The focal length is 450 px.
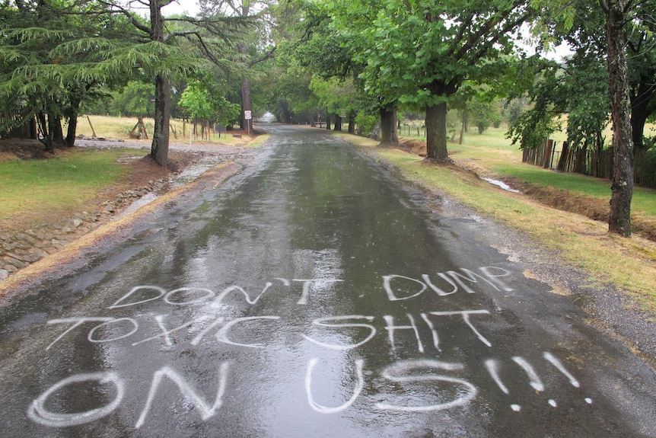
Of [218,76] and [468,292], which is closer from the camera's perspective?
[468,292]

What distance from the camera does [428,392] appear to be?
322cm

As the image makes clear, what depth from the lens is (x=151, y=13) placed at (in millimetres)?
15781

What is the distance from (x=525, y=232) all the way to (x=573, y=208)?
6325 mm

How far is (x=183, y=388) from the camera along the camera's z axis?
329 centimetres

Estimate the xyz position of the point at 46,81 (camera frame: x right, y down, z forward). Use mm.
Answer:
(-6745, -3286, 10695)

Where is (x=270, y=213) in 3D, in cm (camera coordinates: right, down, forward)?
(-116, -11, 901)

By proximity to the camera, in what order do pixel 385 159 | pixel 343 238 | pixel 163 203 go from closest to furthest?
pixel 343 238, pixel 163 203, pixel 385 159

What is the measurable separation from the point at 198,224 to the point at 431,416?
626 cm

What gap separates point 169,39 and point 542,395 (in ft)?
59.7

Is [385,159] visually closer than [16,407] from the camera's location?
No

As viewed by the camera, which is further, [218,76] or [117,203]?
[218,76]

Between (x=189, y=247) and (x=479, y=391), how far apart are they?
4892 mm

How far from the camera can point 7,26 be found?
12.5 metres

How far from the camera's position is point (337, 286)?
205 inches

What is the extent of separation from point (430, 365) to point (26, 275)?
17.3 feet

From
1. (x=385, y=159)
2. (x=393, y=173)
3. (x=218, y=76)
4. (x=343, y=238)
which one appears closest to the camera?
(x=343, y=238)

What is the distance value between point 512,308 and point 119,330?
3.90m

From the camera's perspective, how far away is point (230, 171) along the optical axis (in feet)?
52.5

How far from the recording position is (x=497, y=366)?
355cm

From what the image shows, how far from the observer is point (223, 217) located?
8773 millimetres

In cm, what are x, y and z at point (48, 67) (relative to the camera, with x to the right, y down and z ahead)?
(-671, -363, 1070)

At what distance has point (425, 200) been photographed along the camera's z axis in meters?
10.4
